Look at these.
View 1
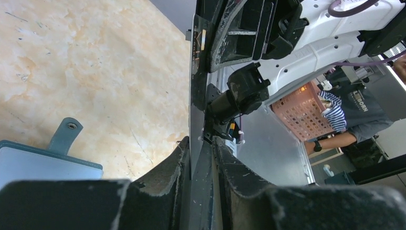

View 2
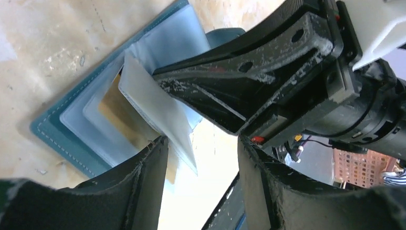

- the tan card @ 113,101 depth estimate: 15.8cm
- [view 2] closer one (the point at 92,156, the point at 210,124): The point at 92,156
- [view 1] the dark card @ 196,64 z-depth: 13.9cm
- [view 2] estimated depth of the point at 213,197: 27.6cm
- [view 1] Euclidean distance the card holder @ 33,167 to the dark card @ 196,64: 19.4cm
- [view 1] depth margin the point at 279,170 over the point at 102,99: 33.7cm
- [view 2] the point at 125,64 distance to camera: 15.5cm
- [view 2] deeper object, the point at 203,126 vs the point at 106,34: The point at 203,126
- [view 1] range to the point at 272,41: 29.8cm
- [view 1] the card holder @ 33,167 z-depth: 21.5cm
